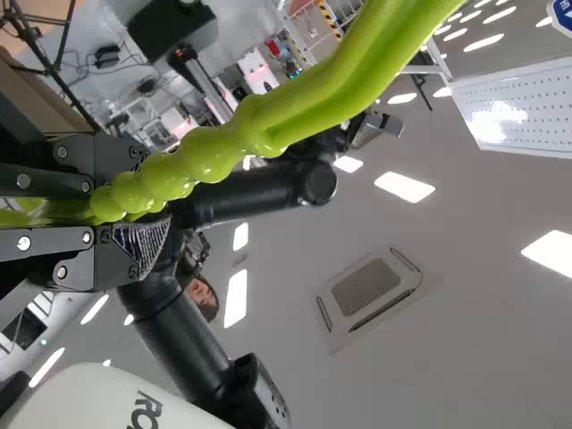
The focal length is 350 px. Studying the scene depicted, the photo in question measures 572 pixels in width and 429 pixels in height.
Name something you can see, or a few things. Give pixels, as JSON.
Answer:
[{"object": "basket handle", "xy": [295, 107]}]

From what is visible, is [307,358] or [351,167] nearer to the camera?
[307,358]

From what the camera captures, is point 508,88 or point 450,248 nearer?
point 508,88

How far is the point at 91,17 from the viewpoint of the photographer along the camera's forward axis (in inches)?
89.36

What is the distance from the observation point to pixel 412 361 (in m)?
2.23

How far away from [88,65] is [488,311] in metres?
3.41

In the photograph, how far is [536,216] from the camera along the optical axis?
255.6 cm

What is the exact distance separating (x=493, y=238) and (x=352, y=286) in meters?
1.18

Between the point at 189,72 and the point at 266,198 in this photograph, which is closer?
the point at 266,198

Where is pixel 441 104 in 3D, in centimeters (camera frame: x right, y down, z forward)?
(223.4, -152.9, 498.1)

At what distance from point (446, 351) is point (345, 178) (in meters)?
3.12

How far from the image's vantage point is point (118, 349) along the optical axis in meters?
4.41

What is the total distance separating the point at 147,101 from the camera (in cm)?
440.1

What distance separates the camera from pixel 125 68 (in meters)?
3.21

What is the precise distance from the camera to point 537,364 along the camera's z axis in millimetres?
1813

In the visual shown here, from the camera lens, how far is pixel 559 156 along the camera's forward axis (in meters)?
0.66

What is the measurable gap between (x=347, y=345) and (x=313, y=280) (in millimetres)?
963

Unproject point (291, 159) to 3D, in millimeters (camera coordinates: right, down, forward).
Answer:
(10, -83, 563)
